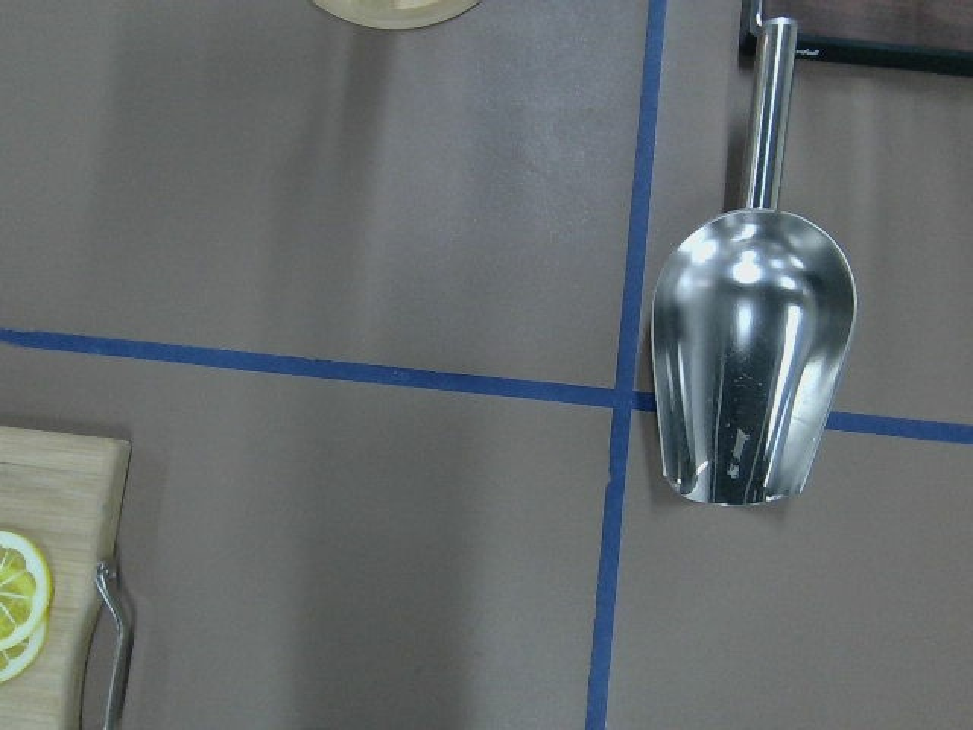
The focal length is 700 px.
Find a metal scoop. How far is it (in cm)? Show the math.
Location: (754, 303)
Edge pixels: (668, 261), (846, 261)
Size in pixels = 846 − 668 = 178 px
True size ≈ 8.2 cm
Depth = focal length × true size / size in pixels = 700 × 8.2 / 178 = 32.2 cm
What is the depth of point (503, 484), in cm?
37.3
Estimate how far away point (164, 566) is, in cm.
37.2
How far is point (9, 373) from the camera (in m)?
0.386
